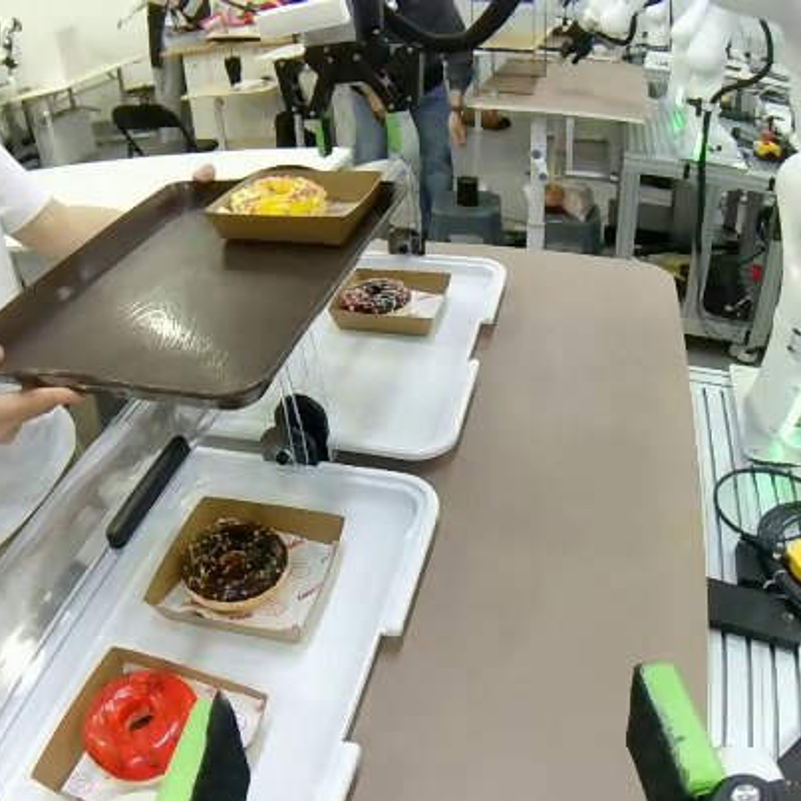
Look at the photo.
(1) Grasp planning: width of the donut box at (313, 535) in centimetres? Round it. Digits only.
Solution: 14
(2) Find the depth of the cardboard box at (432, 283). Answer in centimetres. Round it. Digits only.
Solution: 101
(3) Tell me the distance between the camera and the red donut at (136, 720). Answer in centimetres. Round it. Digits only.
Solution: 49
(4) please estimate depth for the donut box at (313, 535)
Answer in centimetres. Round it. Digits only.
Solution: 65
